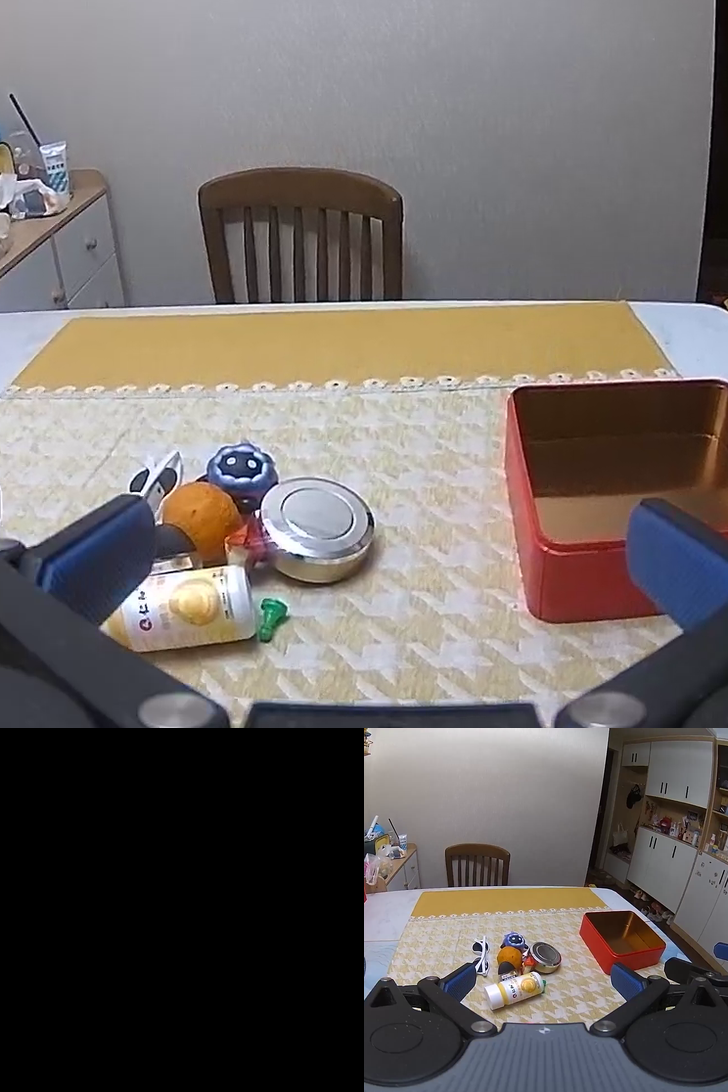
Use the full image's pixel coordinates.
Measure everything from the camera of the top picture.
In this image, the depth of the spot at (592,507) is roughly 19.4 inches.
The bottle at (190,606) sits 15.2 inches from the camera.
The spot at (275,288) and the bottle at (190,606) are 45.1 inches apart.
The spot at (117,61) sits 51.6 inches from the camera.
The range from the camera to the spot at (275,288) is 58.7 inches.
The distance between the lens and the spot at (549,413) is 21.4 inches.
